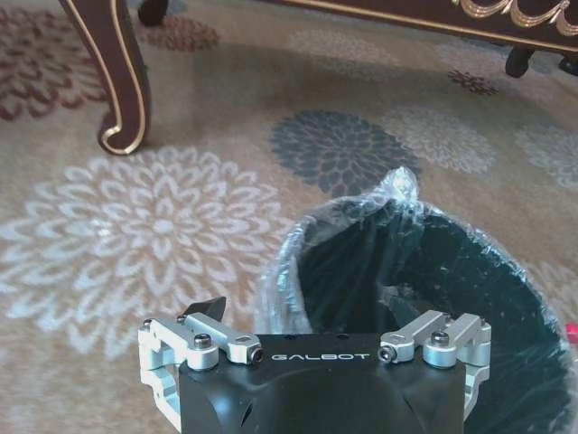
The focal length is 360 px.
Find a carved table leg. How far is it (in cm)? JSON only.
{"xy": [517, 63], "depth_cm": 154.5}
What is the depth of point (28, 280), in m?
0.475
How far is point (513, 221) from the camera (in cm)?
80.1
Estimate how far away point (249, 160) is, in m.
0.758
